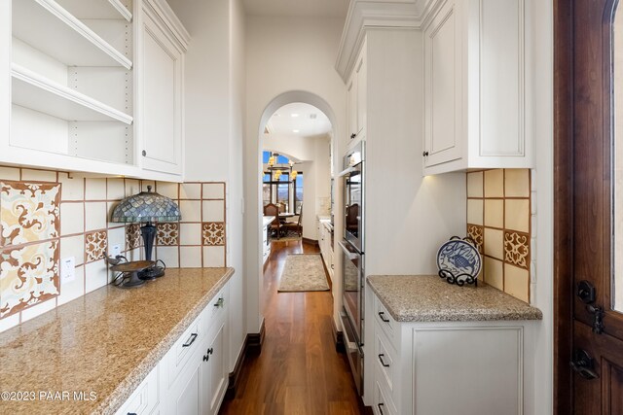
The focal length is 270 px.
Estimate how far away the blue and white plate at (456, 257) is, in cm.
156.1
